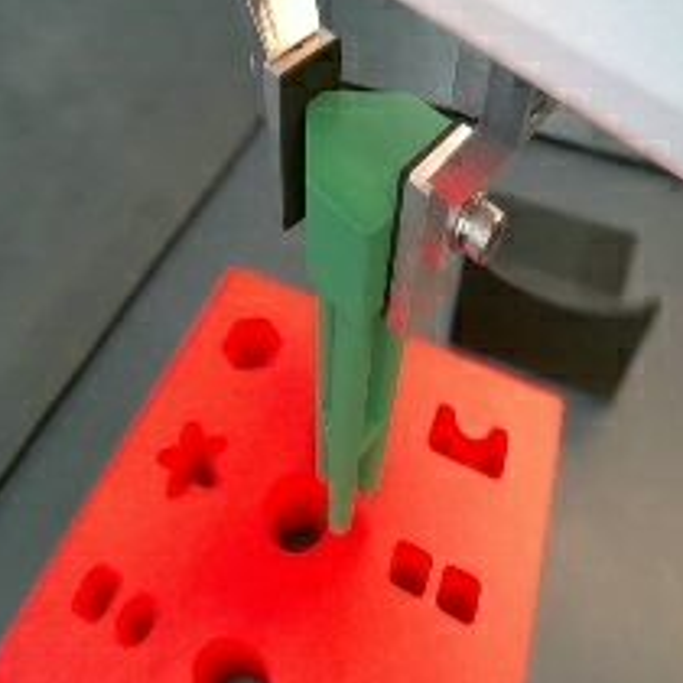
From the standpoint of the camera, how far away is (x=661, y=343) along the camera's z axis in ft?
1.277

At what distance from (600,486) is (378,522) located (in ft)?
0.525

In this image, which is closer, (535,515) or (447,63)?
(535,515)

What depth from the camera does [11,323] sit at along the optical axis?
336 millimetres

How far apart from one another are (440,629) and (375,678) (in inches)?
1.38

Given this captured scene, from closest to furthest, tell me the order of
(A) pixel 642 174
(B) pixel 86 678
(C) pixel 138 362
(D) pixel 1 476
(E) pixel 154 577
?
1. (B) pixel 86 678
2. (E) pixel 154 577
3. (D) pixel 1 476
4. (C) pixel 138 362
5. (A) pixel 642 174

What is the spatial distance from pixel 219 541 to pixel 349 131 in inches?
7.32

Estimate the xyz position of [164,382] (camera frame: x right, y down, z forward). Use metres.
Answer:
(-0.109, 0.019, 0.310)

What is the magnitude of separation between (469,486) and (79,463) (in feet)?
0.837

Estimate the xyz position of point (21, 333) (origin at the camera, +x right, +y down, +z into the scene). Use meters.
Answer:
(-0.221, -0.004, 0.340)

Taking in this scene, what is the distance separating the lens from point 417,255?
12.3 centimetres

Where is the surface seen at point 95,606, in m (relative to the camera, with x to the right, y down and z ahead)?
(-0.128, 0.104, 0.257)

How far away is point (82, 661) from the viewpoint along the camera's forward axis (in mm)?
228

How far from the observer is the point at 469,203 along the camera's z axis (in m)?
0.114

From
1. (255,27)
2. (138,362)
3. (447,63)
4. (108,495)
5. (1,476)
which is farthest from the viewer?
(447,63)

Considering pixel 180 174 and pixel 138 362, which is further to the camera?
pixel 180 174

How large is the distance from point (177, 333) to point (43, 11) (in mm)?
201

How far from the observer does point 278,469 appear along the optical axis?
279mm

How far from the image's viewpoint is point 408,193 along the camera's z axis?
0.382ft

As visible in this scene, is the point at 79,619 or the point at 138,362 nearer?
the point at 79,619

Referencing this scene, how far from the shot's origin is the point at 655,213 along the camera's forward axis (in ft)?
1.523

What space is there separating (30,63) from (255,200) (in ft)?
0.639

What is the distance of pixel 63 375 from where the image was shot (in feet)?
1.193
